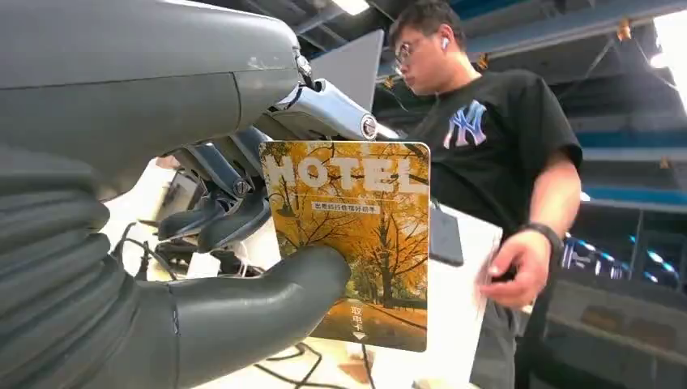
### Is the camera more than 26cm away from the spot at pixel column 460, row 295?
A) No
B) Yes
B

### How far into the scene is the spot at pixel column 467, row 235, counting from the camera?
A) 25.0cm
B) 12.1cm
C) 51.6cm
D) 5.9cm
C

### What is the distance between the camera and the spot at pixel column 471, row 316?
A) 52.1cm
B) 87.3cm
A

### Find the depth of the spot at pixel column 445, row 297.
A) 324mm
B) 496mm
B

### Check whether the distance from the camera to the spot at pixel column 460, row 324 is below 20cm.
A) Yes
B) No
B

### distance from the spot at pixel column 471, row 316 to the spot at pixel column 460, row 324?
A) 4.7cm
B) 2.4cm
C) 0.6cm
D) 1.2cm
B

